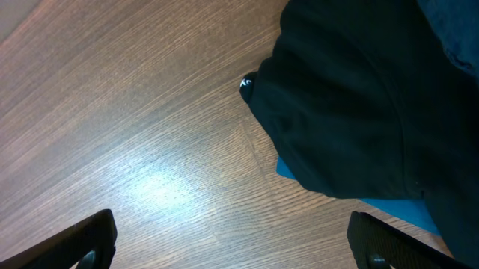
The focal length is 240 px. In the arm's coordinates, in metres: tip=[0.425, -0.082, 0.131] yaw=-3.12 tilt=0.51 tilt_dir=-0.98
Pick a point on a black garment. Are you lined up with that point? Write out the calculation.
Black garment: pixel (361, 99)
Where the gripper would land: (280, 171)
Error right in the image: about 0.065 m
Error up in the image: about 0.062 m
Image right, in the arm's axes = (cos(yaw), sin(yaw)) = (cos(-3.12), sin(-3.12)) = (-1.000, -0.022)
Image up, in the arm's axes = (-sin(yaw), cos(yaw)) = (0.022, -1.000)
Move = error right * image right + error up * image up = 0.065 * (-1.000, -0.022) + 0.062 * (0.022, -1.000) = (-0.064, -0.063) m
New position = tip + move = (0.425, -0.082) + (-0.064, -0.063) = (0.361, -0.145) m
Distance to move = sqrt((-0.064)^2 + (-0.063)^2) = 0.090 m
Lined up (within 0.02 m)? 0.090 >= 0.02, so no
